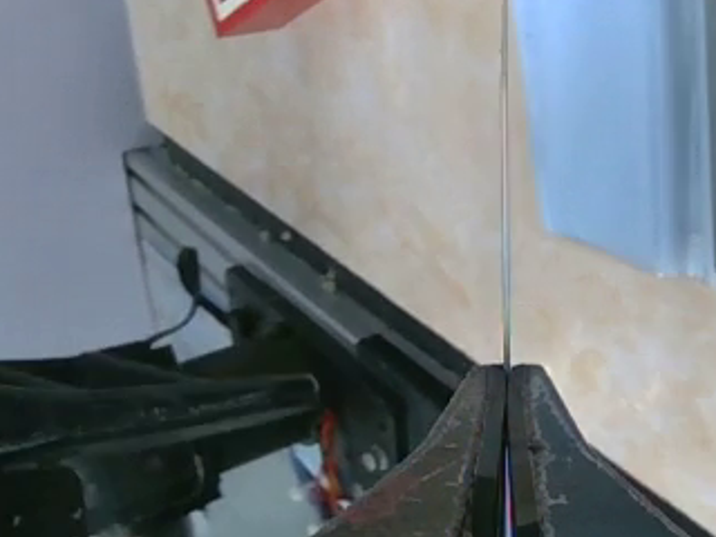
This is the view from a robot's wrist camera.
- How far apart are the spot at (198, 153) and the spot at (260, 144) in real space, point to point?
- 106 mm
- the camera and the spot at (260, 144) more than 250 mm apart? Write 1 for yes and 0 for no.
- 1
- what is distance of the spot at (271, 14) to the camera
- 428 mm
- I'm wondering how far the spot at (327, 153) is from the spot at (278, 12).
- 70 mm
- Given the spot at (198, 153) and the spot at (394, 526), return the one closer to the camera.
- the spot at (394, 526)
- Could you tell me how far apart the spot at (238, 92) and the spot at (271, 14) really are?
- 118 mm
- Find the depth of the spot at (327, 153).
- 465 mm
